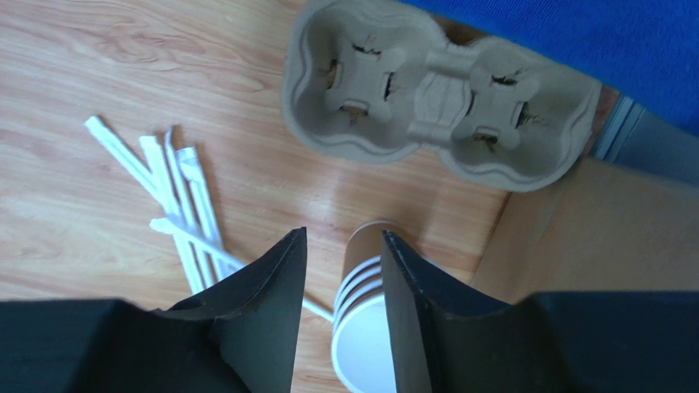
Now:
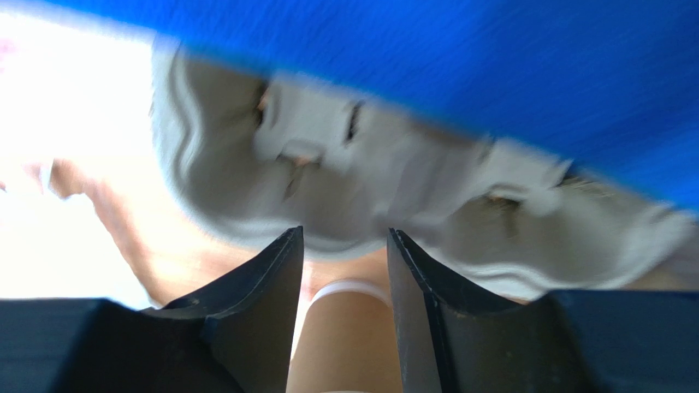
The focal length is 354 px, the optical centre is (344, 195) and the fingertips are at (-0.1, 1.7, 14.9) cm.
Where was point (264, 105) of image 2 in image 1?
[333, 73]
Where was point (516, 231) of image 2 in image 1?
[495, 151]
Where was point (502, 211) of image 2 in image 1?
[485, 141]
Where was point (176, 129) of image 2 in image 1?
[298, 70]
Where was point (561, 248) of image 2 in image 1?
[524, 159]
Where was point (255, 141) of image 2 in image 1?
[325, 98]
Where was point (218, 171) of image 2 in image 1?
[311, 106]
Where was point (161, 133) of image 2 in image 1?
[290, 70]
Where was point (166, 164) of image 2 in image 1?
[288, 91]
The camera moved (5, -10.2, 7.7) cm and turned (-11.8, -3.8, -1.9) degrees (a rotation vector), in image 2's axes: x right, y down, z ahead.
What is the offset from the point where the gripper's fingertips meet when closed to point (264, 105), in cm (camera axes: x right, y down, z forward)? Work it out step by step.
Same point in image 1: (333, 73)
Lens distortion: small
With the camera's turn undone = (333, 73) rotated by (11.8, 3.8, 1.9) degrees = (362, -16)
Disparity in y = -16 - 105 = -121 px
Pixels from centre = -16 - 195 = -211 px
Depth = (focal length * move down - pixels from centre * move ahead) / disparity = (354 * (-10.2) - (-211) * 7.7) / (-121) = (-3610.8 - (-1624.7)) / (-121) = -1986.1 / (-121) = 16.4 cm
Right of the camera = (x - centre x) * depth / focal length = (264 - 344) * 16.4 / 354 = -3.7 cm
Down from the camera = (y - centre y) * depth / focal length = (105 - 195) * 16.4 / 354 = -4.2 cm
Offset = (right, down, depth) - fingertips = (-3.7, -4.2, 16.4) - (-0.1, 1.7, 14.9) = (-3.6, -5.9, 1.5) cm
Between the fingers? no
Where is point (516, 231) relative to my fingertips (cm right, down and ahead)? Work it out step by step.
Same point in image 1: (495, 151)
Lens distortion: small
With the camera's turn undone = (495, 151) rotated by (11.8, 3.8, 1.9) degrees = (535, 77)
Disparity in y = 77 - 231 = -154 px
Pixels from centre = 77 - 195 = -118 px
Depth = (focal length * move down - pixels from centre * move ahead) / disparity = (354 * (-10.2) - (-118) * 7.7) / (-154) = (-3610.8 - (-908.6)) / (-154) = -2702.2 / (-154) = 17.5 cm
Right of the camera = (x - centre x) * depth / focal length = (516 - 344) * 17.5 / 354 = 8.5 cm
Down from the camera = (y - centre y) * depth / focal length = (231 - 195) * 17.5 / 354 = 1.8 cm
Offset = (right, down, depth) - fingertips = (8.5, 1.8, 17.5) - (-0.1, 1.7, 14.9) = (8.6, 0.1, 2.6) cm
Between the fingers? no
